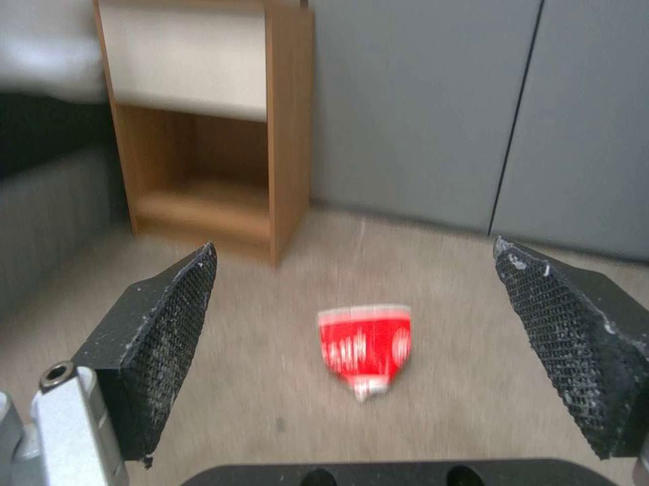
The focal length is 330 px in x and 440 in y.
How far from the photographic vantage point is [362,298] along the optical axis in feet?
2.297

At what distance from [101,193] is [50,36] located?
0.293m

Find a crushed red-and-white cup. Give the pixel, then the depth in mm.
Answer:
(365,344), 540 mm

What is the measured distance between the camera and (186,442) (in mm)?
454

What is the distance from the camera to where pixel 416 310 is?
0.686m

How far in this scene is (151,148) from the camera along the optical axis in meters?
0.823

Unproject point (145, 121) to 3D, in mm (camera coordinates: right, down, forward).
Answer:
(-433, -219, 791)

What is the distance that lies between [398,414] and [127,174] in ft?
2.321

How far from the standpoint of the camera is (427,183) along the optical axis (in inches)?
35.53

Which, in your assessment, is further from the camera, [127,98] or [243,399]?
[127,98]

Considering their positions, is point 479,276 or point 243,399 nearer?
point 243,399

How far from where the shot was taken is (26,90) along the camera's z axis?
57.7 centimetres

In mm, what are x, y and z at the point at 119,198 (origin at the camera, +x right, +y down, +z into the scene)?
(-533, -85, 848)

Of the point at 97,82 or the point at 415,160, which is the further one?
the point at 415,160

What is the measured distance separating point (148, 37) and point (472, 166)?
30.58 inches

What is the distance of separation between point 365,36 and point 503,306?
56.7cm

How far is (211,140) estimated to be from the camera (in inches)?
37.89

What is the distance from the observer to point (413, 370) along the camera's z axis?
0.573m
